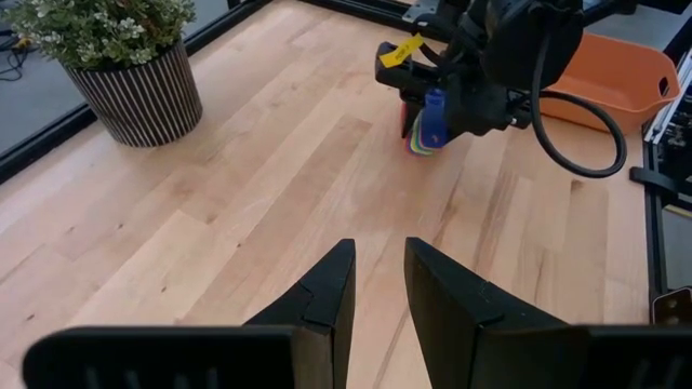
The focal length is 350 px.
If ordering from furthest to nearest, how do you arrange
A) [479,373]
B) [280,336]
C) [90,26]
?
1. [90,26]
2. [479,373]
3. [280,336]

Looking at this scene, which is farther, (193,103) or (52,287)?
(193,103)

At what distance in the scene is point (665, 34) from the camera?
70.8 centimetres

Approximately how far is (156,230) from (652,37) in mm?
961

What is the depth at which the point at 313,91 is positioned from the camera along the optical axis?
55.9 cm

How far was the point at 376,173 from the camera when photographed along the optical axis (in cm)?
46.0

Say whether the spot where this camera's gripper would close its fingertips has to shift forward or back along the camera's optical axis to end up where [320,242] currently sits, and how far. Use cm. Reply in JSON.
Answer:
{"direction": "forward", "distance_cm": 28.3}

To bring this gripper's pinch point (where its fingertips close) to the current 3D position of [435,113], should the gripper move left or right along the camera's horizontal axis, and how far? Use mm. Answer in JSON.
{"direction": "right", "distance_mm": 82}

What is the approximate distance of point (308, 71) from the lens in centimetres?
59.0

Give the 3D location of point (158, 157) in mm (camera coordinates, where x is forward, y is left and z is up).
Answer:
(458, 250, 54)

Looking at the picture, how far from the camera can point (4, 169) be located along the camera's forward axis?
16.54 inches

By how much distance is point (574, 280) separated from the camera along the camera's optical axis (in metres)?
0.380

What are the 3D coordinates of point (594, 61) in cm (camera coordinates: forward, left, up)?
(57.8, -41.0, 22.9)

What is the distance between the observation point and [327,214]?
41.7cm

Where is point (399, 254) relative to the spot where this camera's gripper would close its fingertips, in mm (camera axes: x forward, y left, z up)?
(279, -46, -43)

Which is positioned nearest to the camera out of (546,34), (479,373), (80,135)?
(479,373)

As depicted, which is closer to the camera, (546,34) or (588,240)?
(546,34)

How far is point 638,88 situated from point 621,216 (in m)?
0.257

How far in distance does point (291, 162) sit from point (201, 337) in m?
0.437

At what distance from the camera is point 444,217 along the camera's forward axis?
16.62 inches

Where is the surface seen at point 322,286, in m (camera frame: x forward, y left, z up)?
(0.073, 0.005, -0.019)

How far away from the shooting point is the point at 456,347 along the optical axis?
2.65 inches

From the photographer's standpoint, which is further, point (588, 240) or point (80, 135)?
point (80, 135)

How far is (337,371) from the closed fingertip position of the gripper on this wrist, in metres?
0.044

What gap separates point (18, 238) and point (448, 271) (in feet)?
1.586

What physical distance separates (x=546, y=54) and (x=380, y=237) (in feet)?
0.779
